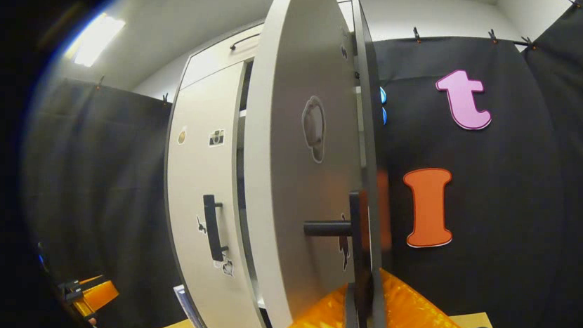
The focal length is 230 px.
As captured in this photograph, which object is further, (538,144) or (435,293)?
(435,293)

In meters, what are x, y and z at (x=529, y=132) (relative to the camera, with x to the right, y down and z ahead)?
(0.485, -0.101, 0.270)

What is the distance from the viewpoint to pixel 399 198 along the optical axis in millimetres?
446

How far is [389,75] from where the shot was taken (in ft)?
1.596

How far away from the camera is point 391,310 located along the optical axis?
0.246 ft

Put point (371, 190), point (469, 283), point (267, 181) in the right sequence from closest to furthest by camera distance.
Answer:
point (267, 181) < point (371, 190) < point (469, 283)

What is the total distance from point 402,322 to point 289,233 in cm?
6.6

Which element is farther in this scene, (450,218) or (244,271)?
(450,218)

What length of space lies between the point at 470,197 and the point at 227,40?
1.988 ft

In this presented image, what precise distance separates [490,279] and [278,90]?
0.574 meters

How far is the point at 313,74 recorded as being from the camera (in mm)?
109

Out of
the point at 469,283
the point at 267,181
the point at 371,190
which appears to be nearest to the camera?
the point at 267,181

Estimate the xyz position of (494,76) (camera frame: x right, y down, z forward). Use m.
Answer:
(0.441, -0.259, 0.330)

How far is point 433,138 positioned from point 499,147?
15.4 centimetres

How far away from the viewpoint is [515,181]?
0.945 ft

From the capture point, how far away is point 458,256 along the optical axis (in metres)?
0.350

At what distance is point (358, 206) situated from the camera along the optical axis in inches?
3.02

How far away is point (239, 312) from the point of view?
10.01 inches

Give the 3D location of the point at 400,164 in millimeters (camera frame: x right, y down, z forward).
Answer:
(235, -1, 451)

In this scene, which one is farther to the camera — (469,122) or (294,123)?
(469,122)

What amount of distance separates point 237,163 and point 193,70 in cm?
27.1

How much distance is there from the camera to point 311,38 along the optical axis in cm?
11.0

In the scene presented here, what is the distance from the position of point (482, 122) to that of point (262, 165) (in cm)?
49.7
